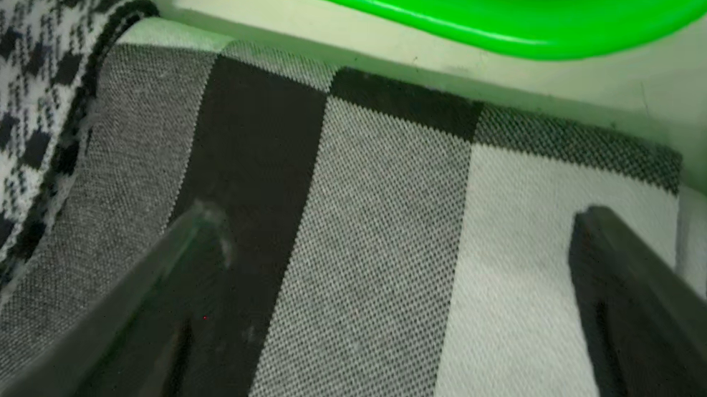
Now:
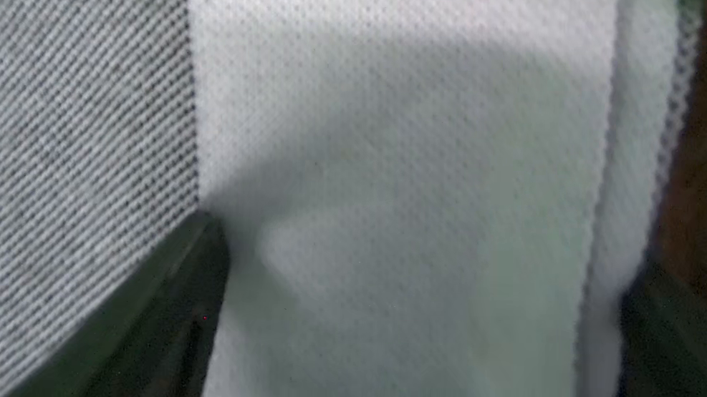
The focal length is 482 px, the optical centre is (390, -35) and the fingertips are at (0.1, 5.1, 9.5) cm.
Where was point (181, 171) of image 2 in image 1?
[449, 253]
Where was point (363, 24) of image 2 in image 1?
[555, 197]
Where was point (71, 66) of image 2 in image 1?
[399, 184]
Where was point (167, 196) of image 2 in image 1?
[440, 265]
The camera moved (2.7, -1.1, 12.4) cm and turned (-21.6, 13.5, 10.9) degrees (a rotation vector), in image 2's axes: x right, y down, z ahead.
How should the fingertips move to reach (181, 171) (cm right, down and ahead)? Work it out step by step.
Match in image 1: (449, 253)
Lens distortion: small
With the camera's turn undone = (449, 253) rotated by (21.6, -13.5, -10.9) degrees = (364, 39)
Disparity in x = 364 - 181 = 183 px
Pixels from centre = 364 - 390 = -26 px
Depth = (focal length * move right - pixels from centre * move ahead) / disparity = (482 * 2.7 - (-26) * 12.4) / 183 = (1301.4 - (-322.4)) / 183 = 1623.8 / 183 = 8.9 cm
Right of the camera ≈ -3.8 cm
Down from the camera ≈ 3.5 cm
Offset = (right, down, depth) - fingertips = (-3.8, 3.5, 8.9) - (0.1, 5.1, 9.5) = (-3.9, -1.6, -0.6) cm
Would closing now pinch that exact spot? maybe
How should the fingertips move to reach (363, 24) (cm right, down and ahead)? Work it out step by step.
Match in image 1: (555, 197)
Lens distortion: small
With the camera's turn undone = (555, 197) rotated by (21.6, -13.5, -10.9) degrees = (445, -26)
Disparity in x = 445 - 363 = 82 px
Pixels from centre = 445 - 390 = 55 px
Depth = (focal length * move right - pixels from centre * move ahead) / disparity = (482 * 2.7 - 55 * 12.4) / 82 = (1301.4 - 682) / 82 = 619.4 / 82 = 7.6 cm
Right of the camera = (x - centre x) * depth / focal length = (363 - 390) * 7.6 / 482 = -0.4 cm
Down from the camera = (y - centre y) * depth / focal length = (24 - (-35)) * 7.6 / 482 = 0.9 cm
Offset = (right, down, depth) - fingertips = (-0.4, 0.9, 7.6) - (0.1, 5.1, 9.5) = (-0.5, -4.2, -1.9) cm
Would closing now pinch that exact spot? no
